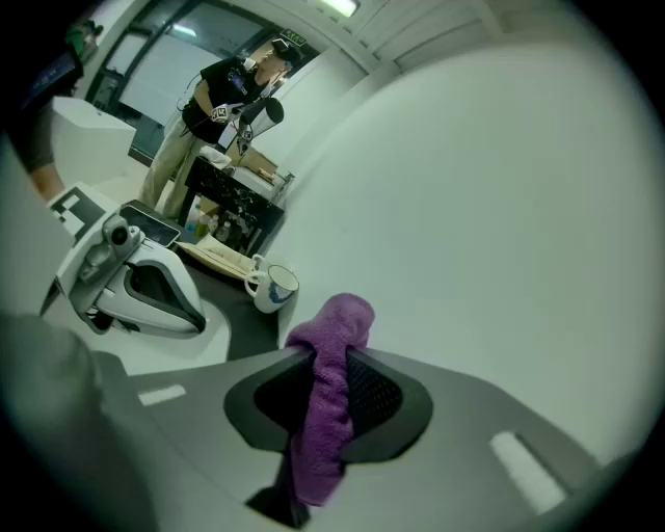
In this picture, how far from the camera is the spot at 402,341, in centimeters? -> 13.8 cm
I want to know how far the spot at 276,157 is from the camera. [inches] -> 63.6 in
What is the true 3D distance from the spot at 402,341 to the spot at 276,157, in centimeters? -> 214.6 cm
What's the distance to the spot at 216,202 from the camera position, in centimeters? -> 63.5 cm
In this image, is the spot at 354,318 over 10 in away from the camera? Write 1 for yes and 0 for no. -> 0
